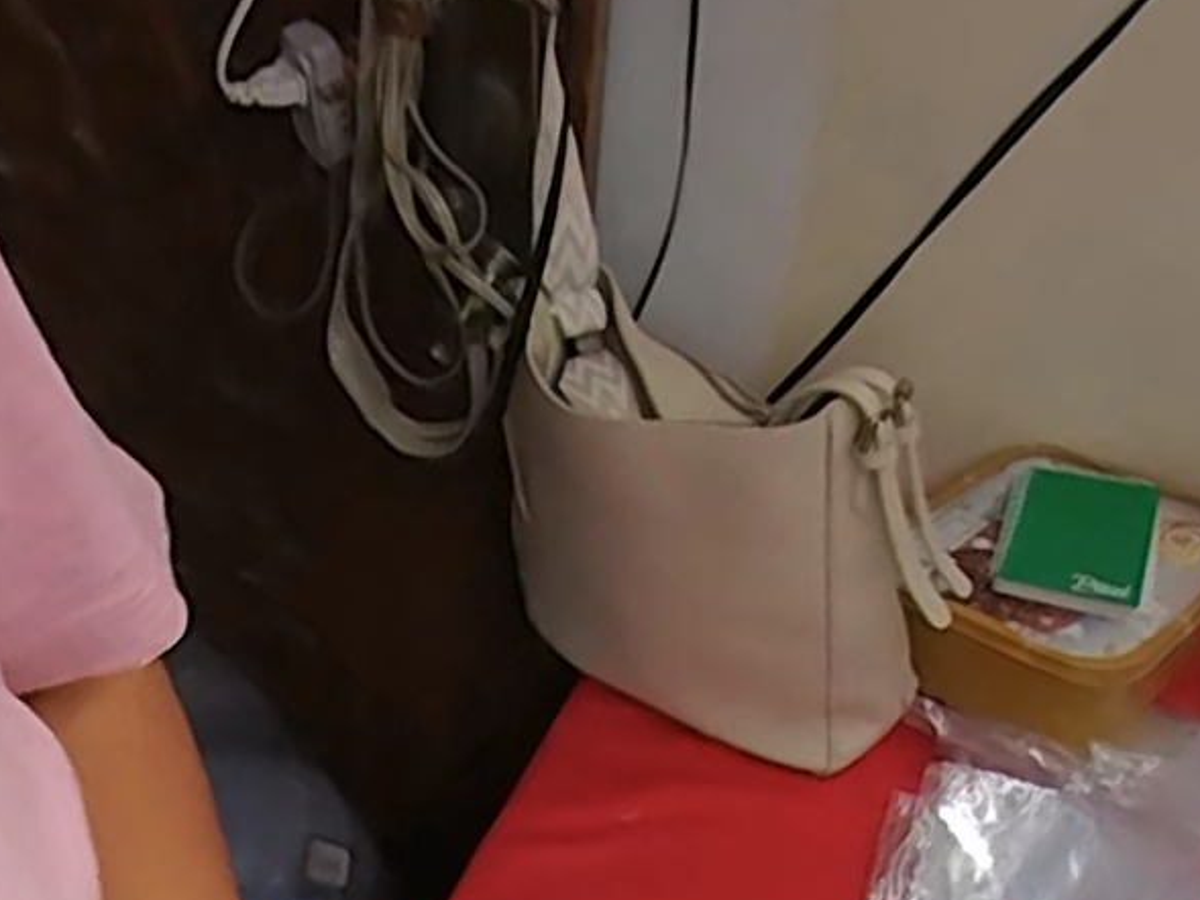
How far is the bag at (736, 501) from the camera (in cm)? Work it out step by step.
Opposite edges: (504, 425), (968, 589)
Real size ~ 26.0 cm
Apparent size = sqrt((968 - 504)**2 + (589 - 425)**2) = 492 px
Focal length ~ 1270 px
Depth = focal length * real size / apparent size = 1270 * 26.0 / 492 = 67.1 cm
